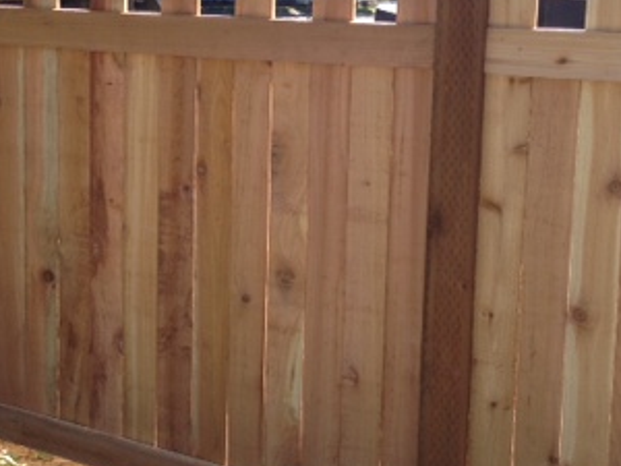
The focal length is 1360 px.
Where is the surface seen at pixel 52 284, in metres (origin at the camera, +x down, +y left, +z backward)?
(0.15, 0.72, -3.77)

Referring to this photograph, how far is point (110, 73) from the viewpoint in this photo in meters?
3.56

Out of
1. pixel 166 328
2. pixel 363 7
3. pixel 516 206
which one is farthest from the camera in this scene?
pixel 363 7

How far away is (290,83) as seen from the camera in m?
3.27

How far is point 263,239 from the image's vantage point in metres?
3.37

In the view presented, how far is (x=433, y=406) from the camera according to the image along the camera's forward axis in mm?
3145

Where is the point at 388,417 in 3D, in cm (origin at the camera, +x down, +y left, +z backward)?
(44, -18, -328)

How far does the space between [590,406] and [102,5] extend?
1609 millimetres

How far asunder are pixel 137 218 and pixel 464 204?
3.14 ft

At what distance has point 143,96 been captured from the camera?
3.51 meters

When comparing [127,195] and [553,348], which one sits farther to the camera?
[127,195]

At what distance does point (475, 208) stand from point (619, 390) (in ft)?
1.62

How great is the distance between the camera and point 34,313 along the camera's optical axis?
3.82 meters

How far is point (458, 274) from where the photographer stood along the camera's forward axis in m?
3.07

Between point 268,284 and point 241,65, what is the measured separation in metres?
0.55

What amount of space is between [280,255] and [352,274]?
0.68 feet

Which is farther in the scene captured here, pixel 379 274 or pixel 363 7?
pixel 363 7

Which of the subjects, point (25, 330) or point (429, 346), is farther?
point (25, 330)

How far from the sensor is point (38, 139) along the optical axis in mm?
3718

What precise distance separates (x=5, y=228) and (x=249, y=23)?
1028mm

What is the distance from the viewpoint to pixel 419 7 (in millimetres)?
3066

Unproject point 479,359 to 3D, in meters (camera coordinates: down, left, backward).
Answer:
(0.28, -0.38, -3.11)

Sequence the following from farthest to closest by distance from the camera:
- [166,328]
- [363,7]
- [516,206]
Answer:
[363,7]
[166,328]
[516,206]
